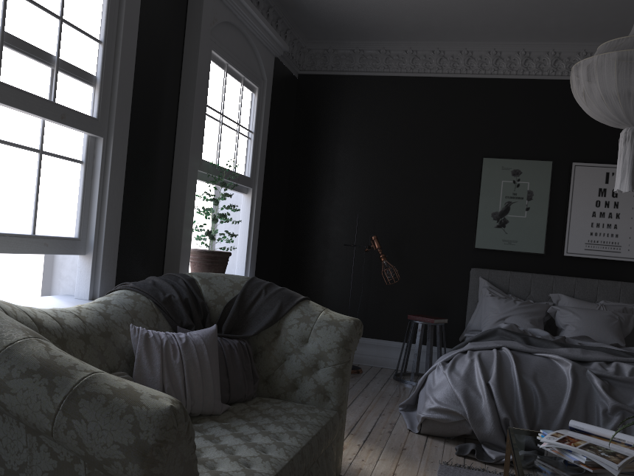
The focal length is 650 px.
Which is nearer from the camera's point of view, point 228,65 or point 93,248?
point 93,248

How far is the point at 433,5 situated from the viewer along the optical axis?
22.0 ft

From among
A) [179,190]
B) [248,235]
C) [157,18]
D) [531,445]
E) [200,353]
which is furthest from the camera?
[248,235]

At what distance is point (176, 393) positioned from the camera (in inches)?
124

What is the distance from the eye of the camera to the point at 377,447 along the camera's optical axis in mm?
4575

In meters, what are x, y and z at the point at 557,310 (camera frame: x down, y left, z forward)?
(0.77, -2.56, 7.00)

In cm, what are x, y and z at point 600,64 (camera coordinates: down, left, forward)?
(-98, -160, 377)

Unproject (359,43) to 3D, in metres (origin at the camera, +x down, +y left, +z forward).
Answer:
(-2.36, -0.51, 8.00)

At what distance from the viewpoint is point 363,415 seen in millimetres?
5444

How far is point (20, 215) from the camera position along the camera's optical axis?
3.39 metres

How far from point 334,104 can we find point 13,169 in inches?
210

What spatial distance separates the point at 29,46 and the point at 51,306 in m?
1.34

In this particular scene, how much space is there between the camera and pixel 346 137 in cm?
810

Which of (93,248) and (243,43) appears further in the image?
(243,43)

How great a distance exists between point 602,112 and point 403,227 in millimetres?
4083

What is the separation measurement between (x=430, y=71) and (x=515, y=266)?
8.22ft

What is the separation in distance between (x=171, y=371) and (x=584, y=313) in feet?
16.4

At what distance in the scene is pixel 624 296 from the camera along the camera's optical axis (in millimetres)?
7159

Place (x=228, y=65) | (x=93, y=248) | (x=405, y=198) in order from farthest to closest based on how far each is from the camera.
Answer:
(x=405, y=198)
(x=228, y=65)
(x=93, y=248)

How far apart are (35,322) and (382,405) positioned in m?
3.87

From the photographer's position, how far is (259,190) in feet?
22.2

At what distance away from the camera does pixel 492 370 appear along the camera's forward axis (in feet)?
16.4

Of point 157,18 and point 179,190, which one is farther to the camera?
point 179,190
